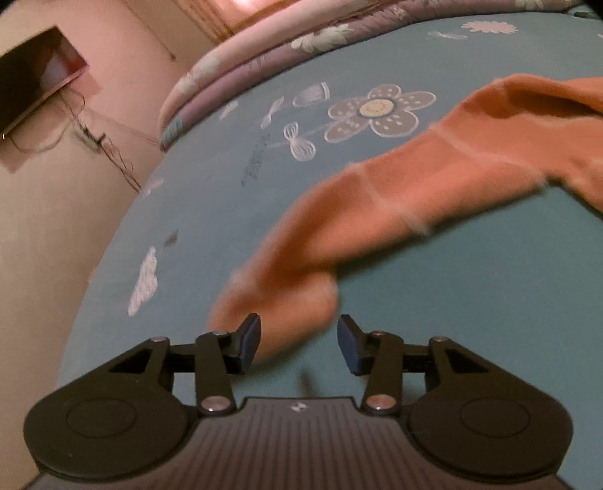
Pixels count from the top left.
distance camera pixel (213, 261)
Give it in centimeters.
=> Roughly 33.1 cm
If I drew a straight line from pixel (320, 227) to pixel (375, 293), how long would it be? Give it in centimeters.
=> Roughly 6.6 cm
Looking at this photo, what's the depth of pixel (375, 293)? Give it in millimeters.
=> Roughly 209 mm
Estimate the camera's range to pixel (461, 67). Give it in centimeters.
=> Roughly 33.1 cm
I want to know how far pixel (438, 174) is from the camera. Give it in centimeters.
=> Roughly 21.4 cm
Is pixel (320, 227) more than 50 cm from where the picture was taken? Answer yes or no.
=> No
